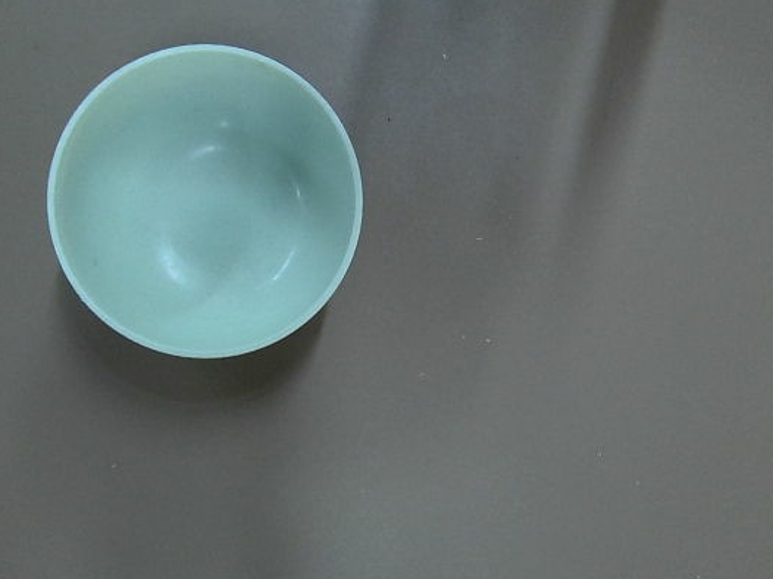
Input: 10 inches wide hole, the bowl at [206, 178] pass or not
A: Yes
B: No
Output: A: Yes
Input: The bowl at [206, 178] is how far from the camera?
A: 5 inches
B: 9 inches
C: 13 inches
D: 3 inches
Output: C: 13 inches
